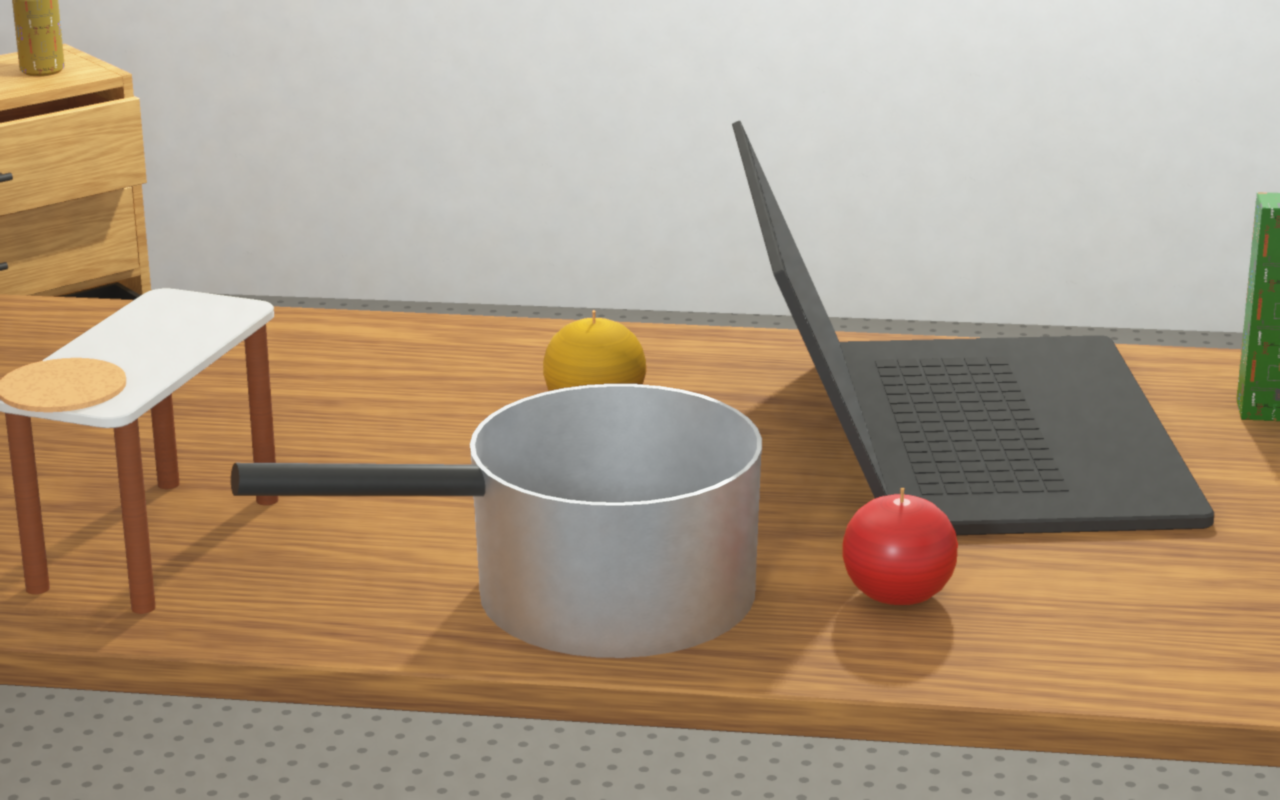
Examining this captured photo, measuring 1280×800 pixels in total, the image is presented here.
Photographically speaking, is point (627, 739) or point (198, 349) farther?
point (627, 739)

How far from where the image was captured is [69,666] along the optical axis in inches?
65.97

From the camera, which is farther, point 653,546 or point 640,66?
point 640,66

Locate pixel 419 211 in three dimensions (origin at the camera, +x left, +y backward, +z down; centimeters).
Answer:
(40.9, -460.2, -35.0)

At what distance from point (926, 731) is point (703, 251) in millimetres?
3000

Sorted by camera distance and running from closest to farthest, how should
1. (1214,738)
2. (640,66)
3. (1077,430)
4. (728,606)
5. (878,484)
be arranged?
(1214,738) < (728,606) < (878,484) < (1077,430) < (640,66)

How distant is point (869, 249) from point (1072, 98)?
45.6 centimetres

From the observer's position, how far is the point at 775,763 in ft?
10.393

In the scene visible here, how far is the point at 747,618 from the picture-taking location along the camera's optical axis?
5.608ft

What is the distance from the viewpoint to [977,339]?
7.032ft

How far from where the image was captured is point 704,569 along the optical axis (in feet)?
5.427

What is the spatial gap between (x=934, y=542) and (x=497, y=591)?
29.9cm

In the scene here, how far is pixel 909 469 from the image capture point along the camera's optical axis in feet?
6.238

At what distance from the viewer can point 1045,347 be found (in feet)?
6.974

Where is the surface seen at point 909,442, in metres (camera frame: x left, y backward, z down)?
(-0.211, -1.947, 0.033)

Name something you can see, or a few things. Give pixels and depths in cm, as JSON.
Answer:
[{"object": "laptop", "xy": [990, 417], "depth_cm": 198.8}, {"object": "pot", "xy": [589, 549], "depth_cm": 162.7}]

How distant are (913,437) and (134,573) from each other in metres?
0.621

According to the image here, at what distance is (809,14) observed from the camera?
4.367m
